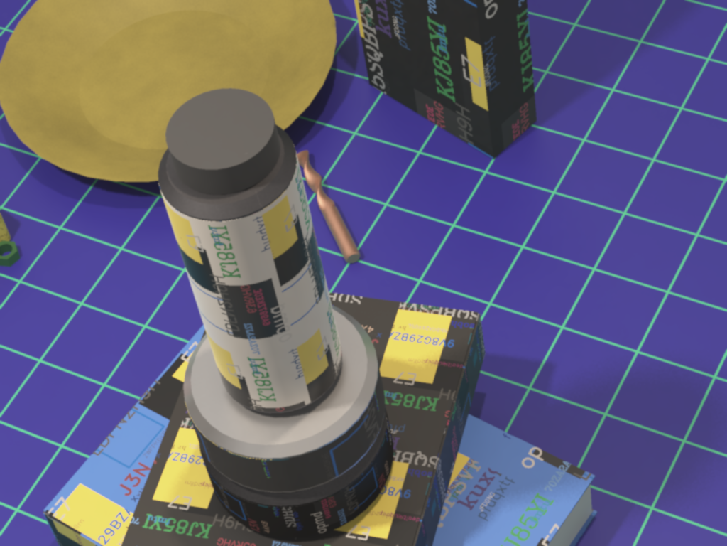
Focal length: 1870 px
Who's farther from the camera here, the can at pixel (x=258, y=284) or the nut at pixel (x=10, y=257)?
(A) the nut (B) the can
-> (A) the nut
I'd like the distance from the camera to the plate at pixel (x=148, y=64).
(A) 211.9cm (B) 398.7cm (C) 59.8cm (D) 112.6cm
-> (D) 112.6cm
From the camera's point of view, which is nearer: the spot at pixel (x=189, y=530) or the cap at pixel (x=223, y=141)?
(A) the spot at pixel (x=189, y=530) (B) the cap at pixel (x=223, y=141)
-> (B) the cap at pixel (x=223, y=141)
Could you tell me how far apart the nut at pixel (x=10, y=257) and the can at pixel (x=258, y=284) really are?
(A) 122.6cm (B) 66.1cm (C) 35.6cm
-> (C) 35.6cm
